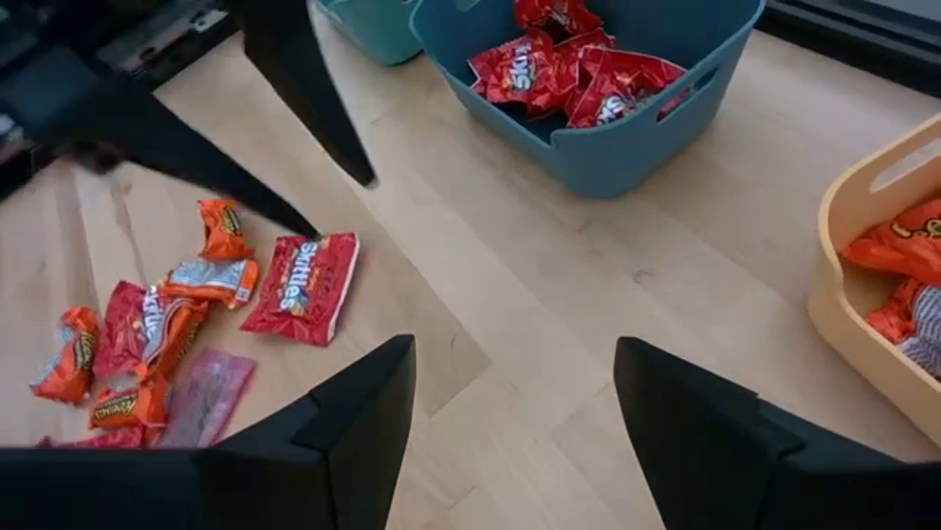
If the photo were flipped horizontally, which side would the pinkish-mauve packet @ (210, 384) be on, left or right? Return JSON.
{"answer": "right"}
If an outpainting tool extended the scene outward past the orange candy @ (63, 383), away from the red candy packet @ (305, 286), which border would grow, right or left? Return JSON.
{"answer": "left"}
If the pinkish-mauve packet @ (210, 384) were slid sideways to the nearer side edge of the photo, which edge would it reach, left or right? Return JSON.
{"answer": "left"}
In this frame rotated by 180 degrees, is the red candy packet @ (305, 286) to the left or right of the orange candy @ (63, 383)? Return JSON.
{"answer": "left"}
